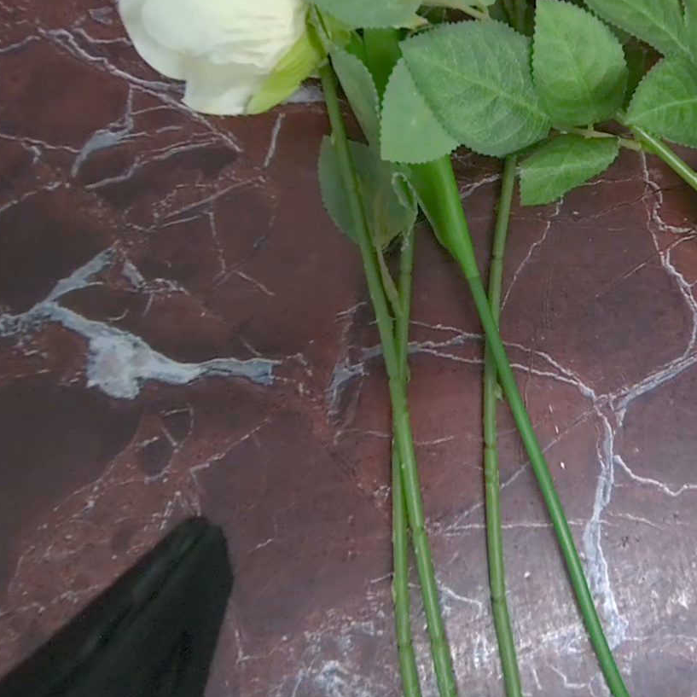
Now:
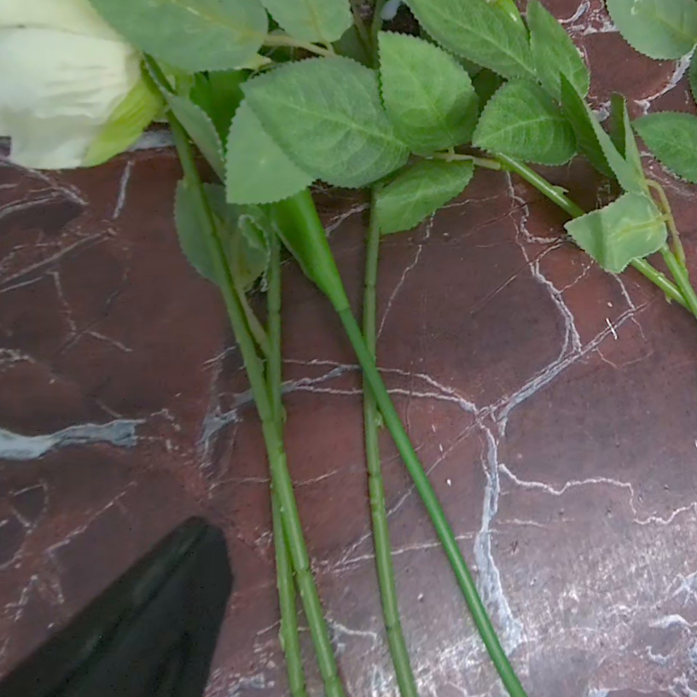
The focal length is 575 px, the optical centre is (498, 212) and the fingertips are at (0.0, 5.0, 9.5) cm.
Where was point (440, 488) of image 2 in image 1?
[553, 470]
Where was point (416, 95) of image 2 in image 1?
[566, 66]
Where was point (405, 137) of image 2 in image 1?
[549, 109]
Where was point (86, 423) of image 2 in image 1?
[230, 357]
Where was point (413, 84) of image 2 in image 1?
[564, 54]
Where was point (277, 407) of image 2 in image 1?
[403, 367]
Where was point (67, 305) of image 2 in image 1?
[220, 245]
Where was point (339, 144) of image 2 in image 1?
[486, 111]
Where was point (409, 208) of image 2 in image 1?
[550, 182]
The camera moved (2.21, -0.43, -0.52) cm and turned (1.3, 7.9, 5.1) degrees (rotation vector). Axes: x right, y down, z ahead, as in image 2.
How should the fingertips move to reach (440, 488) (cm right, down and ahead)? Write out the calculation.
In image 1: (553, 470)
Lens distortion: small
Corrected for the turn = (553, 470) rotated by (-1.3, -7.9, -5.1) degrees = (497, 482)
Shift in x = 497 − 440 = 57 px
Pixels from centre = 497 − 498 = -1 px
Depth = (focal length × move right − pixels from centre × move ahead) / shift = (575 × 2.21 − (-1) × (-0.52)) / 57 = (1270.75 − 0.52) / 57 = 1270.23 / 57 = 22.3 cm
Right of the camera ≈ -2.3 cm
Down from the camera ≈ 10.0 cm
From the fingertips = (right, down, depth) − fingertips = (-2.3, 10.0, 22.3) − (0.0, 5.0, 9.5) = (-2.3, 5.0, 12.8) cm
Between the fingers? no
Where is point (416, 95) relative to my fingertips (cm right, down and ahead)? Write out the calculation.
In image 1: (566, 66)
Lens distortion: small
Corrected for the turn = (566, 66) rotated by (-1.3, -7.9, -5.1) degrees = (474, 79)
Shift in x = 474 − 416 = 58 px
Pixels from centre = 474 − 498 = -24 px
Depth = (focal length × move right − pixels from centre × move ahead) / shift = (575 × 2.21 − (-24) × (-0.52)) / 58 = (1270.75 − 12.48) / 58 = 1258.27 / 58 = 21.7 cm
Right of the camera ≈ -3.1 cm
Down from the camera ≈ -4.1 cm
From the fingertips = (right, down, depth) − fingertips = (-3.1, -4.1, 21.7) − (0.0, 5.0, 9.5) = (-3.1, -9.1, 12.2) cm
Between the fingers? no
